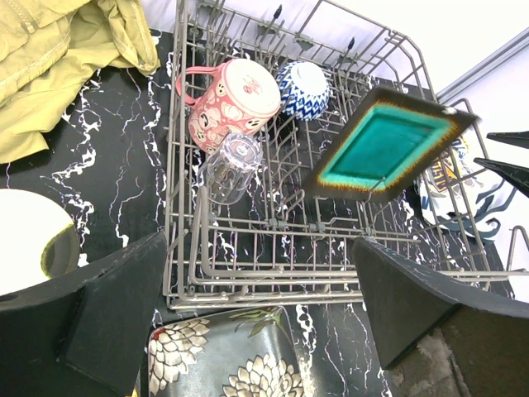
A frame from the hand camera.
### If a hand at the photo's centre reaches for the teal square plate at (397, 131), does it go left or right?
Right.

### Because of the teal square plate at (397, 131), which side of the frame is the safe lane, left or right?
Left.

